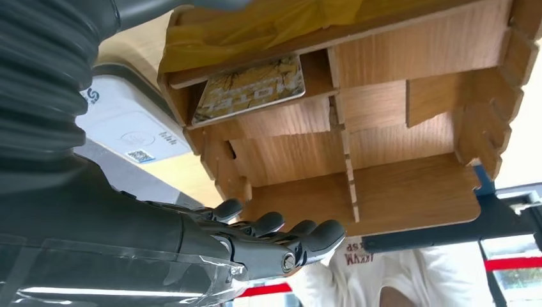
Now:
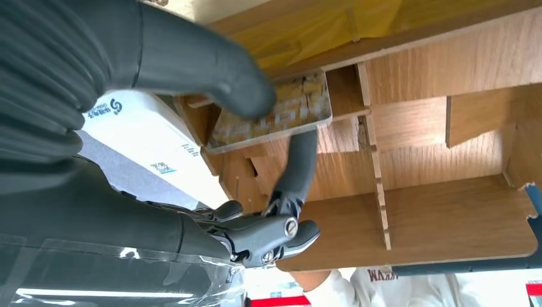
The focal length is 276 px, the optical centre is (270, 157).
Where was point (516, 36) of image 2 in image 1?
[460, 27]
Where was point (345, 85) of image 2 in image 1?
[317, 70]
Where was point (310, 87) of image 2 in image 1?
[285, 68]
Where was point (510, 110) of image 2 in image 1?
[459, 94]
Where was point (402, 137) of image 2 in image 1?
[368, 119]
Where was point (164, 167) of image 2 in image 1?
[143, 156]
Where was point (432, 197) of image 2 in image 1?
[395, 175]
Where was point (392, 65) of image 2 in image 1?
[358, 50]
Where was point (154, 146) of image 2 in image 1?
[133, 132]
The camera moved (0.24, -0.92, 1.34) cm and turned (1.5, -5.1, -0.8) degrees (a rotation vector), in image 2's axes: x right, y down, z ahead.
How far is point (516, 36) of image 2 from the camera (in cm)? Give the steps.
Same point in image 1: (460, 27)
Lens distortion: small
With the camera's turn undone = (460, 27) rotated by (-1.5, 5.1, 0.8) degrees = (498, 30)
Disparity in x = 498 - 516 = -18 px
Pixels from centre = 498 - 270 = 228 px
Depth = (focal length * move right - pixels from centre * move ahead) / disparity = (276 * 0.24 - 228 * 1.34) / (-18) = (66.24 - 305.52) / (-18) = -239.28 / (-18) = 13.3 cm
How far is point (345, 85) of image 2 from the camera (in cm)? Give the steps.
Same point in image 1: (317, 70)
Lens distortion: small
With the camera's turn undone = (317, 70) rotated by (-1.5, 5.1, 0.8) degrees = (343, 77)
Disparity in y = 77 - 85 = -8 px, too small to triangulate
Estimated depth: about 15.5 cm
